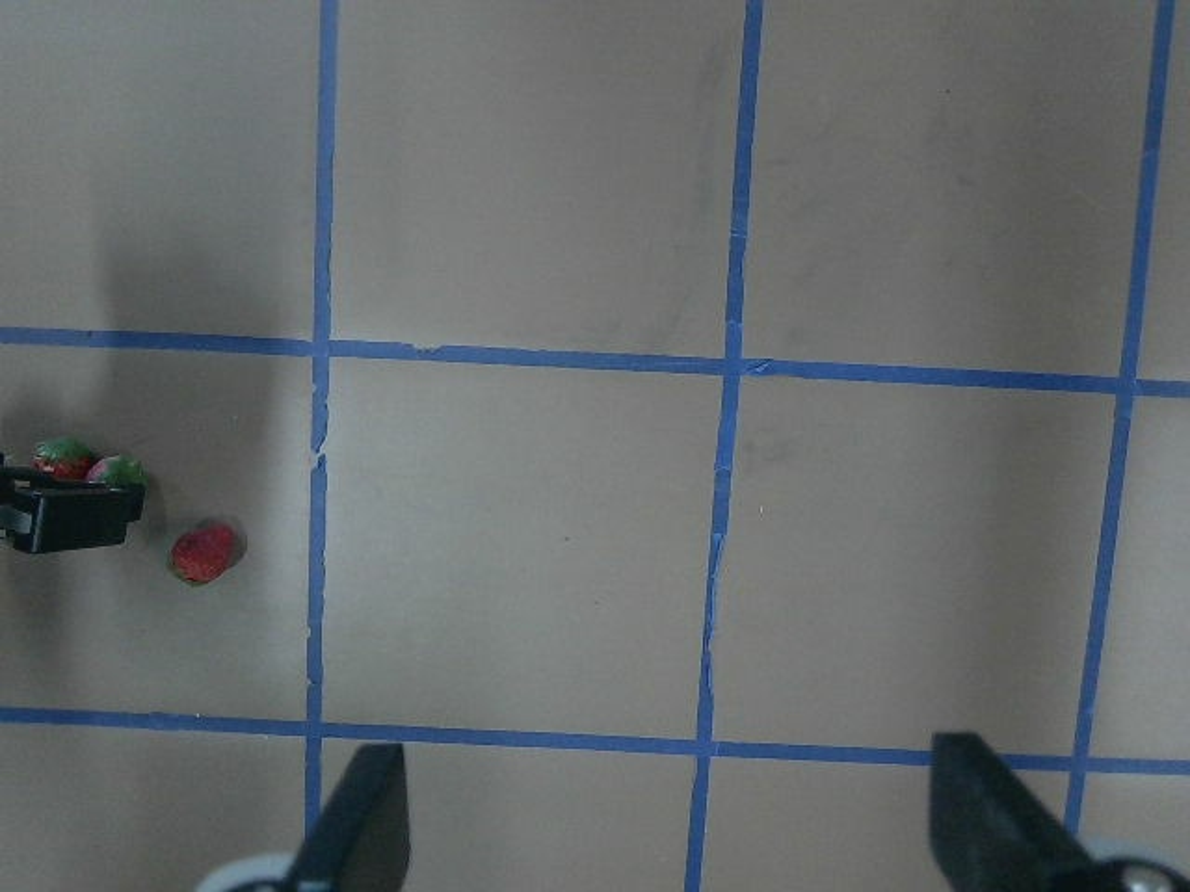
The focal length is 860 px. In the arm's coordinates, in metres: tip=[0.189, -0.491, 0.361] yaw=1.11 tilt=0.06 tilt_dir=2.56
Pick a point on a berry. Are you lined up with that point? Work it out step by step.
Berry: pixel (118, 469)
Where the gripper would land: (620, 515)
Error right in the image ~ -0.289 m
Error up in the image ~ 0.037 m
Image right, in the arm's axes = (cos(yaw), sin(yaw)) = (cos(1.11), sin(1.11)) = (0.445, 0.896)
Image up, in the arm's axes = (-sin(yaw), cos(yaw)) = (-0.896, 0.445)
Move = error right * image right + error up * image up = -0.289 * (0.445, 0.896) + 0.037 * (-0.896, 0.445) = (-0.162, -0.242) m
New position = tip + move = (0.189, -0.491) + (-0.162, -0.242) = (0.027, -0.733) m
Length of the move = sqrt((-0.162)**2 + (-0.242)**2) = 0.291 m
Lined up (within 0.02 m)? 0.291 >= 0.02, so no
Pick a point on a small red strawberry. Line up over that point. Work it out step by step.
Small red strawberry: pixel (205, 552)
Where the gripper would land: (620, 515)
Error right in the image ~ -0.242 m
Error up in the image ~ -0.013 m
Image right, in the arm's axes = (cos(yaw), sin(yaw)) = (cos(1.11), sin(1.11)) = (0.445, 0.896)
Image up, in the arm's axes = (-sin(yaw), cos(yaw)) = (-0.896, 0.445)
Move = error right * image right + error up * image up = -0.242 * (0.445, 0.896) + (-0.013) * (-0.896, 0.445) = (-0.096, -0.223) m
New position = tip + move = (0.189, -0.491) + (-0.096, -0.223) = (0.093, -0.714) m
Length of the move = sqrt((-0.096)**2 + (-0.223)**2) = 0.243 m
Lined up before moving (within 0.02 m)? 0.243 >= 0.02, so no
